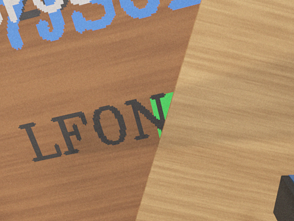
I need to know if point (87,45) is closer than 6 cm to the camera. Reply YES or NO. NO
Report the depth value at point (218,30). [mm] Roughly 115 mm from the viewpoint.
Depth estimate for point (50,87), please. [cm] Its depth is about 12.4 cm.
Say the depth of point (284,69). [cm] Maybe 12.1 cm.
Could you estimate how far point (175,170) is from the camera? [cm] Around 13.7 cm.
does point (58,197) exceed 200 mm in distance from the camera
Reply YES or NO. NO
